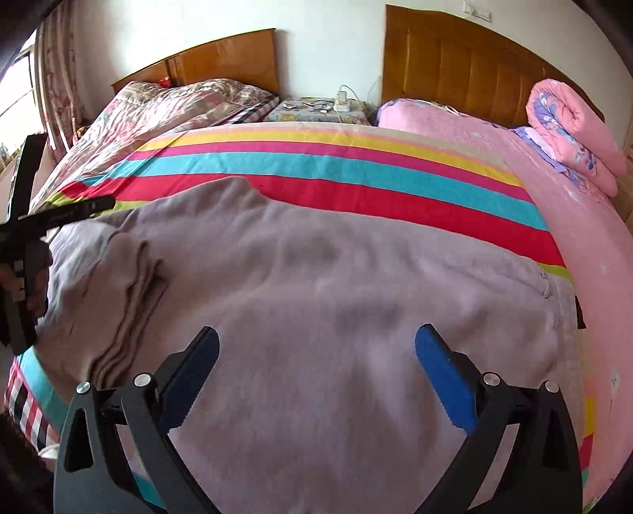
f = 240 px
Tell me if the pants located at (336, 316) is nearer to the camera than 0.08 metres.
no
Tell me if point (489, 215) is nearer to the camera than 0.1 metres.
no
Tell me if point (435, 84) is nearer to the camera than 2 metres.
yes
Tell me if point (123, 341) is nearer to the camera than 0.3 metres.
yes
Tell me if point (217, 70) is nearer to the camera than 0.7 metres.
no
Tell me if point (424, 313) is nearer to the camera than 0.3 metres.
yes
